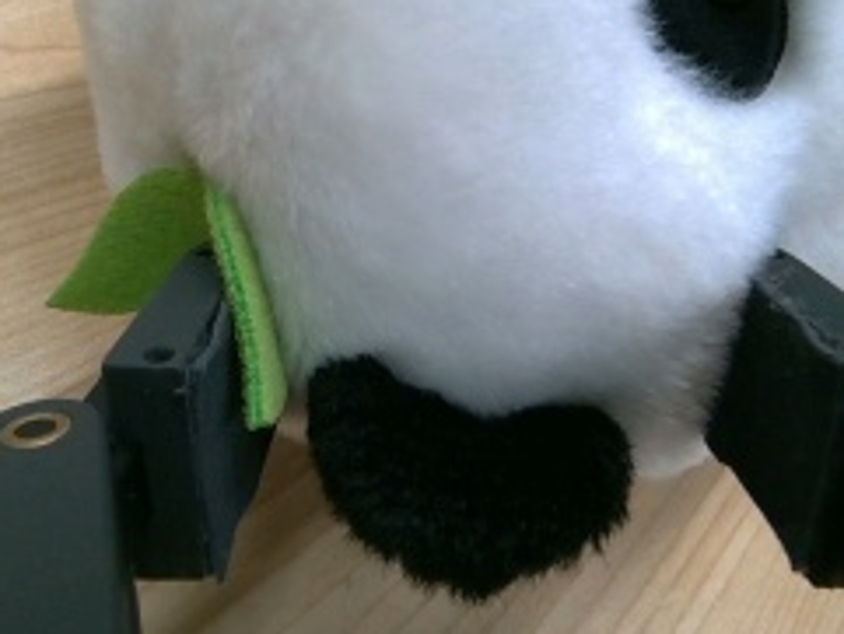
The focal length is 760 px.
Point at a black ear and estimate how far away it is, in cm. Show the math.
Location: (478, 499)
Opposite edges: (437, 583), (475, 415)
Size in the image = sqrt((475 - 437)^2 + (583 - 415)^2) = 172 px
Physical size ≈ 2.0 cm
Depth = focal length * physical size / size in the image = 760 * 2.0 / 172 = 8.8 cm
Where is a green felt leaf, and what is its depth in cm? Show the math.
Location: (264, 387)
Opposite edges: (228, 201), (271, 425)
Size in the image = sqrt((271 - 228)^2 + (425 - 201)^2) = 228 px
Physical size ≈ 2.5 cm
Depth = focal length * physical size / size in the image = 760 * 2.5 / 228 = 8.3 cm
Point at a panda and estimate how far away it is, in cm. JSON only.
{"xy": [541, 78], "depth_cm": 8.2}
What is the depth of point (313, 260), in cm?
8.7
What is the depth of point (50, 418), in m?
0.070
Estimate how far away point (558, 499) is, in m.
0.089
